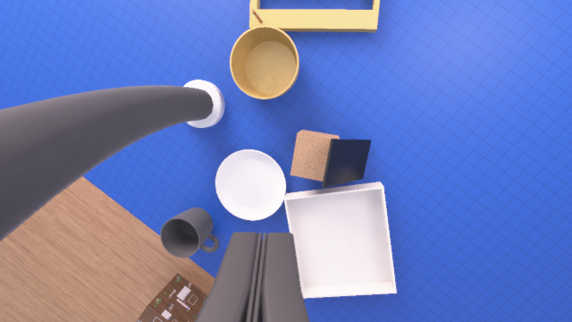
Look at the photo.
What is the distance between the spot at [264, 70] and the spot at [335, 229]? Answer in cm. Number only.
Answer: 33
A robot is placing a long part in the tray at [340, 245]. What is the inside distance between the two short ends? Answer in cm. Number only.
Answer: 20
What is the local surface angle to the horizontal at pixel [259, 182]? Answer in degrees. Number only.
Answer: 0
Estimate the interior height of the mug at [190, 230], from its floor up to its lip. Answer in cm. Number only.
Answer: 7
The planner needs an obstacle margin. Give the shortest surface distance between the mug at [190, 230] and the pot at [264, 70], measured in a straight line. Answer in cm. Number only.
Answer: 26
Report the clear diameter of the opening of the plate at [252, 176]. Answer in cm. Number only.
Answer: 14
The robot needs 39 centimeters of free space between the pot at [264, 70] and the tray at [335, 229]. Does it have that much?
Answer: No.
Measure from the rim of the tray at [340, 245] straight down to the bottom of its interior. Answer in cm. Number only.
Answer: 3
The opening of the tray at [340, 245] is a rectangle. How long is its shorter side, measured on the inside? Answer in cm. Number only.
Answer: 17
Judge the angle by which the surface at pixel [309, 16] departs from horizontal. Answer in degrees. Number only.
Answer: 0
